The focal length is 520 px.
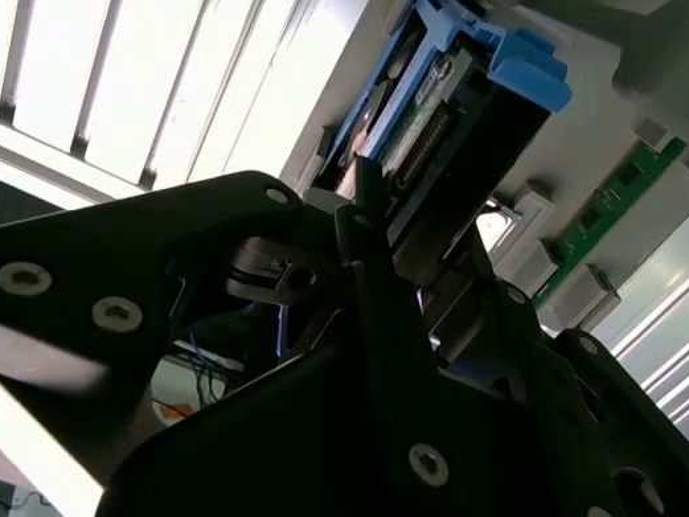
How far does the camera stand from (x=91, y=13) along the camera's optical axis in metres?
0.26

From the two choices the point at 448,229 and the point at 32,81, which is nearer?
the point at 448,229

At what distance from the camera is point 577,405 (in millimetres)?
87

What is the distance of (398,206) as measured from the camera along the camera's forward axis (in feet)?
0.43

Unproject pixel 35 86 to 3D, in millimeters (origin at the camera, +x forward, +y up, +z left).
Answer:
(277, 90, 162)

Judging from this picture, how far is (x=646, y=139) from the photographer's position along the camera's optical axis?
0.25 metres

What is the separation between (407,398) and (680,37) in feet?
0.35

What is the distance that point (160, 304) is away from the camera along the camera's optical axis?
0.243 feet

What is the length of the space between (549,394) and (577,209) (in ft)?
0.74

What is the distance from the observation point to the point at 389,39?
0.803 feet

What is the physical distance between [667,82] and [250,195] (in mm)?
99

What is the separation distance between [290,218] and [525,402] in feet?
0.19

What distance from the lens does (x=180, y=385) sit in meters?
1.38

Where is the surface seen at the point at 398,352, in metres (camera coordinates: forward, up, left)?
(0.081, -0.015, -0.008)

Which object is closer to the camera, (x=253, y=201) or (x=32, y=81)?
(x=253, y=201)

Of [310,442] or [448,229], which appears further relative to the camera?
[448,229]

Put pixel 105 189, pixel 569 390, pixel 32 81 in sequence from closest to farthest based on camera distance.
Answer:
1. pixel 569 390
2. pixel 32 81
3. pixel 105 189

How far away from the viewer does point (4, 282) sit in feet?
0.22

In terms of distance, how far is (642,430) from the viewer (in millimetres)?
100

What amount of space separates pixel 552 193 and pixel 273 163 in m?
0.15

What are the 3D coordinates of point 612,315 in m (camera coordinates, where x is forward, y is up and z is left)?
(0.327, -0.036, -0.171)

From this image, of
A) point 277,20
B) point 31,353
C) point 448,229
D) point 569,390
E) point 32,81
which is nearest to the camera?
point 31,353
